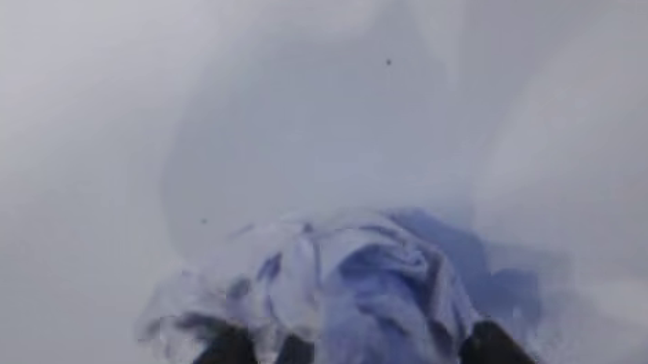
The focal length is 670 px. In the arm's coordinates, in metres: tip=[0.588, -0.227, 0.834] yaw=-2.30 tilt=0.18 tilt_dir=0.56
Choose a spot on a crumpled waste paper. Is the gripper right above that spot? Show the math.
Crumpled waste paper: at (372, 298)
Where the gripper would land: (355, 345)
Gap right in the picture ~ 0.005 m
Gap up in the picture ~ 0.017 m
Picture right, in the arm's axes = (cos(yaw), sin(yaw)) = (cos(-2.30), sin(-2.30)) = (-0.666, -0.746)
Picture up, in the arm's axes = (-sin(yaw), cos(yaw)) = (0.746, -0.666)
Move = gap right * picture right + gap up * picture up = 0.005 * (-0.666, -0.746) + 0.017 * (0.746, -0.666) = (0.009, -0.015) m
Target = tip + move = (0.588, -0.227) + (0.009, -0.015) = (0.597, -0.242) m
Length of the move = sqrt(0.009**2 + (-0.015)**2) = 0.017 m
Lined up (within 0.02 m)? 0.017 < 0.02, so yes
